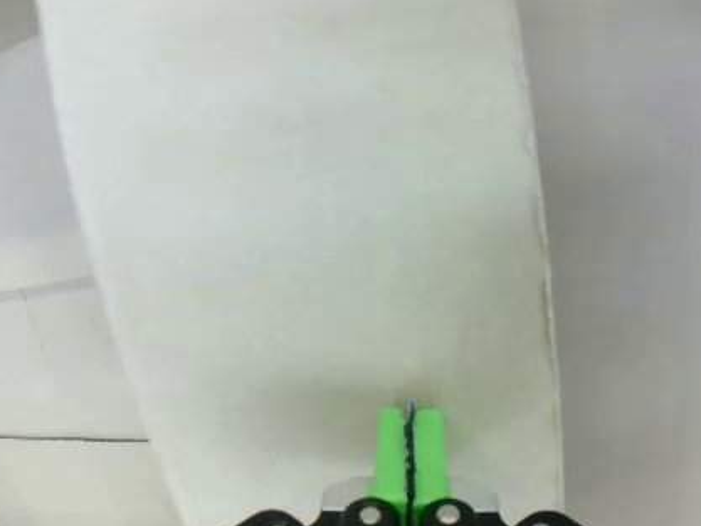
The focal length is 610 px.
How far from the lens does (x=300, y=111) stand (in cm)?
14.0

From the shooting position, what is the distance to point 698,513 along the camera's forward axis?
270 mm

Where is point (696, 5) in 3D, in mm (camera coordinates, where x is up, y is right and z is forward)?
(109, 144, 206)

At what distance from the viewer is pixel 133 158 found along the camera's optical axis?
0.499ft

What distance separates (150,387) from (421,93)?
4.52 inches

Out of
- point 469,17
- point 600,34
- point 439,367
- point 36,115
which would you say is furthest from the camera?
point 36,115

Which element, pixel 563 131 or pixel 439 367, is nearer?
pixel 439 367

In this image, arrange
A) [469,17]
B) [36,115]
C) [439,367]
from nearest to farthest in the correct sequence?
[469,17] → [439,367] → [36,115]

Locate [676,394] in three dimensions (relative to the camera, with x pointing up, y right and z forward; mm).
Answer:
(-63, 156, 254)

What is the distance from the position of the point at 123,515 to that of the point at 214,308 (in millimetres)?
248

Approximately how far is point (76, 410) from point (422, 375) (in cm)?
24.5

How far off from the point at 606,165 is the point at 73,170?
0.200m

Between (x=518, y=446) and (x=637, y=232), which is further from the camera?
(x=637, y=232)

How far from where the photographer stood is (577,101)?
227 mm

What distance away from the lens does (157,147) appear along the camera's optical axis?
150 millimetres

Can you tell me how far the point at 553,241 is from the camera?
0.245 m

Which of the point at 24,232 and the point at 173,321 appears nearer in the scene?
the point at 173,321

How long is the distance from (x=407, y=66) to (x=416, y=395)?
8.3 centimetres

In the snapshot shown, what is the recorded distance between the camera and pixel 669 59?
215 millimetres

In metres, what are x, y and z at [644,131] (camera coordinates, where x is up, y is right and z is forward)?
(0.056, 0.122, 0.226)

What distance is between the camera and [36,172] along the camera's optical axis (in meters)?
0.274

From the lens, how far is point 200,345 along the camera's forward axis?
0.537 feet

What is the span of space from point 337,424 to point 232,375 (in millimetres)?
32
